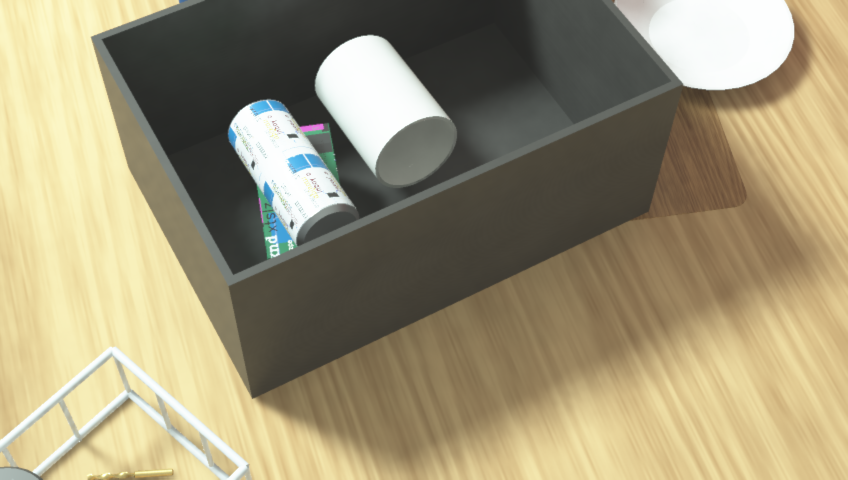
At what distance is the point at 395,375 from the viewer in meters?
1.050

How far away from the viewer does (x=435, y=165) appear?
3.618 feet

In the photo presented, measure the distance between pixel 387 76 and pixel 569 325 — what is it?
0.253 meters

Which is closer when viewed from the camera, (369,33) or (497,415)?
(497,415)

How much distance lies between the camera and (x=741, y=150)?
1182mm

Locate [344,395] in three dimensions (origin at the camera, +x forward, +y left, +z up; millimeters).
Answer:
(1039, 63, -124)

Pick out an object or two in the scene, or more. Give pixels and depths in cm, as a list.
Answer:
- plate (715, 38): 125.1 cm

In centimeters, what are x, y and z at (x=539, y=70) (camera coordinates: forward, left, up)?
(121.1, -10.7, 15.7)

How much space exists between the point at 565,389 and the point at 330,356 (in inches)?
7.47

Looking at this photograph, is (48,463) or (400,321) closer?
(48,463)

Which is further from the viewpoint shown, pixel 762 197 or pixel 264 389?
pixel 762 197

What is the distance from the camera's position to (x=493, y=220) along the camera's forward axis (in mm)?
1013

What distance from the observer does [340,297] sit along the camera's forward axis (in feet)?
3.228

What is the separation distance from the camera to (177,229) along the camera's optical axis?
1022 mm

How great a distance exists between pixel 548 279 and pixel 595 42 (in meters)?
0.202

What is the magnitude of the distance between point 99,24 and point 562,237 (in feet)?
1.642

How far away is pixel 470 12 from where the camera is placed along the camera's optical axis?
122.8cm

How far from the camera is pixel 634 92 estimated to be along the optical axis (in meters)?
1.063
